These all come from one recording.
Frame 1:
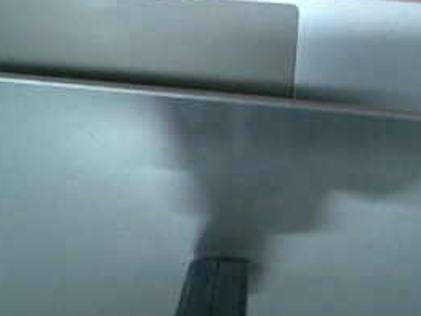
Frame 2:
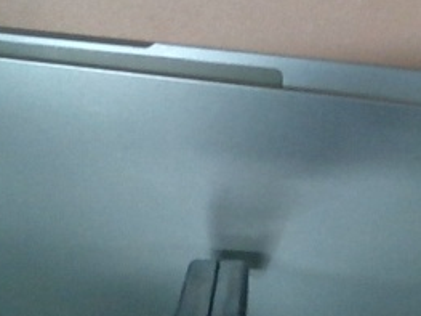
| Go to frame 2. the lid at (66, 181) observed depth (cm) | 17.1 |
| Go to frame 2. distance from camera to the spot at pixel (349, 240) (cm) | 16.4 |
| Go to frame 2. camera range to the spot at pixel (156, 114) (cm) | 16.2 |
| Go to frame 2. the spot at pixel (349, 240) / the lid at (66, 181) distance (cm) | 7.6 |
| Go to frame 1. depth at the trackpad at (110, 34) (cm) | 21.7 |
